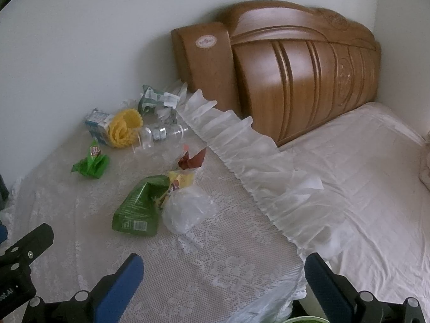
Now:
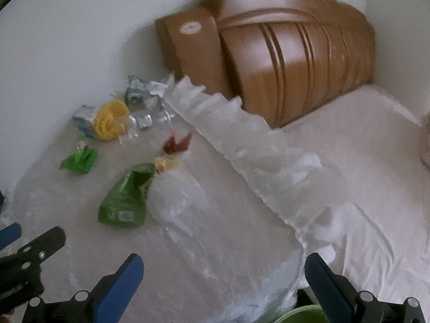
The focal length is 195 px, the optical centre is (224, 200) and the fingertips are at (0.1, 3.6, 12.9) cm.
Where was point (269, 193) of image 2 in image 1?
[275, 212]
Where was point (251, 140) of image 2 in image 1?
[260, 160]
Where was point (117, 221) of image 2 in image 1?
[131, 230]
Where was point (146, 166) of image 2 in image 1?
[159, 178]
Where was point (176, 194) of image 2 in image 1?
[191, 210]
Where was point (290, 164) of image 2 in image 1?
[295, 186]
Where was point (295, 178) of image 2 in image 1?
[299, 199]
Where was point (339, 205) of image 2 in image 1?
[337, 224]
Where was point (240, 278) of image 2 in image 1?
[245, 287]
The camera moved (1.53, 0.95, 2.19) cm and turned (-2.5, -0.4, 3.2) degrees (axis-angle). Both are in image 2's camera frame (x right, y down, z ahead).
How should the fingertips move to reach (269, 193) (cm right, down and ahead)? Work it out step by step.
In image 1: (275, 212)
Lens distortion: small
Corrected for the turn = (275, 212) rotated by (2.5, 0.4, -3.2) degrees = (277, 201)
Disparity in x = 277 - 269 = 8 px, too small to triangulate
Depth: about 23.6 cm
Right of the camera: about 5.6 cm
Down from the camera: about -0.8 cm
Offset = (right, down, depth) - fingertips = (5.6, -0.8, 23.6) - (0.1, 3.6, 12.9) = (5.5, -4.4, 10.7) cm
Between the fingers? no
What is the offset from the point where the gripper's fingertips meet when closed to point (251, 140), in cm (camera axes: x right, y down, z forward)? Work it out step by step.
In image 1: (260, 160)
Lens distortion: small
Corrected for the turn = (260, 160) rotated by (2.5, 0.4, -3.2) degrees = (259, 149)
Disparity in y = 149 - 140 = 9 px, too small to triangulate
Depth: about 28.2 cm
Right of the camera: about 4.1 cm
Down from the camera: about -9.0 cm
Offset = (right, down, depth) - fingertips = (4.1, -9.0, 28.2) - (0.1, 3.6, 12.9) = (4.0, -12.6, 15.3) cm
Between the fingers? no
